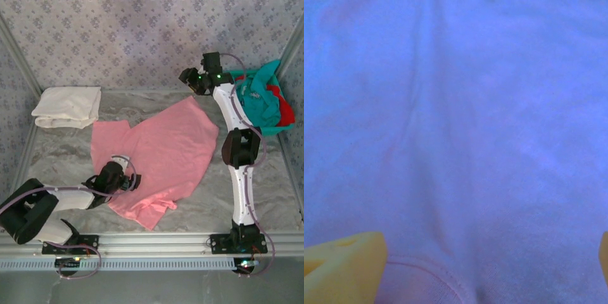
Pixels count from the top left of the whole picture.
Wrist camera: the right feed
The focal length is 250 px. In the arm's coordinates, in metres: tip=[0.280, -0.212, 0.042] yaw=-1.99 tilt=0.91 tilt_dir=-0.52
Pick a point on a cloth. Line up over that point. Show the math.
Cloth: at (492, 126)
Going straight down, the gripper lands at: (485, 251)
Gap right in the image ≈ 0.003 m
Gap up in the image ≈ 0.067 m
Image right, in the arm's axes = (cos(yaw), sin(yaw)) = (cos(-1.99), sin(-1.99)) = (-0.407, -0.913)
Image up, in the arm's axes = (-sin(yaw), cos(yaw)) = (0.913, -0.407)
Move = gap right · image right + gap up · image up = 0.003 · (-0.407, -0.913) + 0.067 · (0.913, -0.407) = (0.060, -0.030) m
New position = tip + move = (0.280, -0.212) + (0.060, -0.030) = (0.340, -0.242) m
Length of the move = √(0.060² + (-0.030)²) = 0.067 m
Already lined up (within 0.02 m)? 0.067 ≥ 0.02, so no
